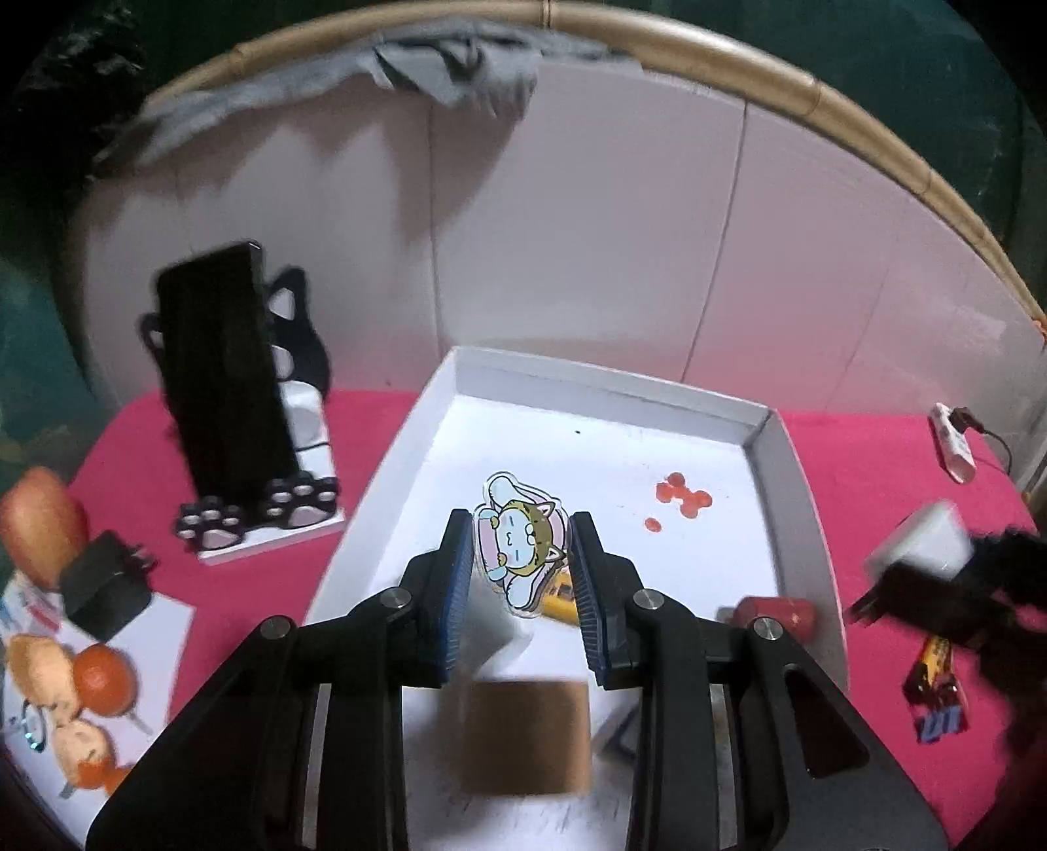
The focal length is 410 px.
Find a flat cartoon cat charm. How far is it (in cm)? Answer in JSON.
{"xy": [519, 547], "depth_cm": 11.2}
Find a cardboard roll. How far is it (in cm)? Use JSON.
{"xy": [524, 737], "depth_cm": 10.7}
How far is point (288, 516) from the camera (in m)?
0.190
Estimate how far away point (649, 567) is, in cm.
21.0
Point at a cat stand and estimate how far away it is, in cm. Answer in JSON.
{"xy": [310, 355], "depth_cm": 23.3}
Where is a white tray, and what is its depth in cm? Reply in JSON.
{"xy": [609, 387], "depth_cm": 28.2}
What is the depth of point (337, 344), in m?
0.275
